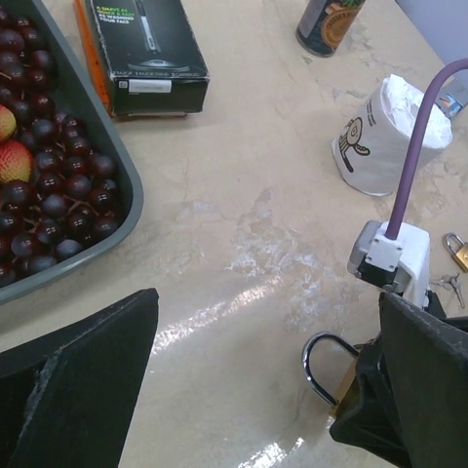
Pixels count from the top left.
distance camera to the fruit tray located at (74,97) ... 36.8 centimetres
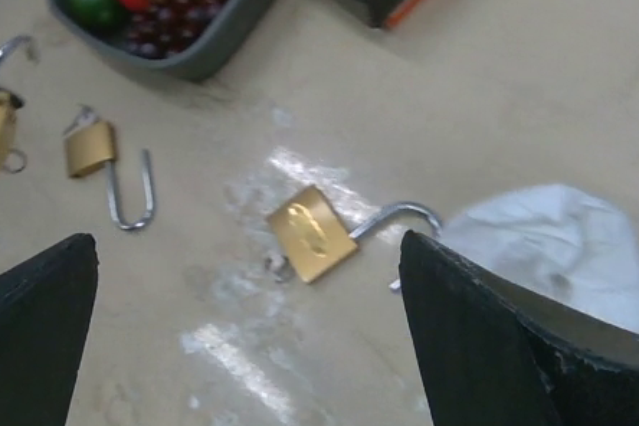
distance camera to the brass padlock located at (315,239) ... 44.3 centimetres
